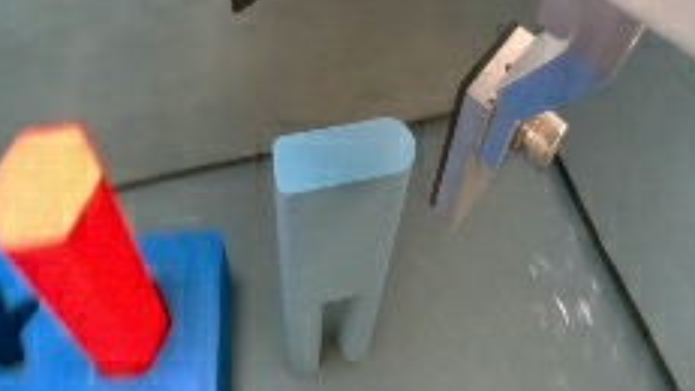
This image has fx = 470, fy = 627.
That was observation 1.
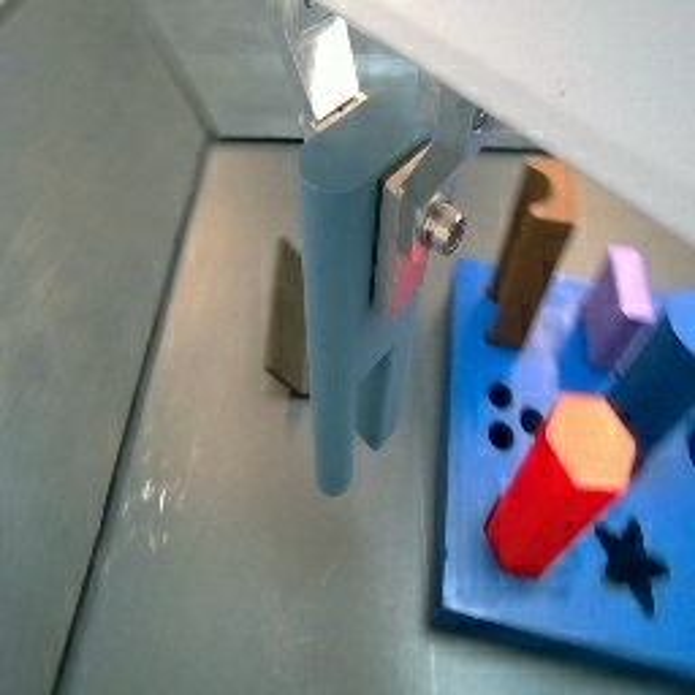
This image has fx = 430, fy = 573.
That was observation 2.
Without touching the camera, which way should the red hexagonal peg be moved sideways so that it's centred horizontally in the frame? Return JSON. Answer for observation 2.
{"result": "left"}
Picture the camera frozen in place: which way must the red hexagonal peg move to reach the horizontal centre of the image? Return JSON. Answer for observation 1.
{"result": "right"}
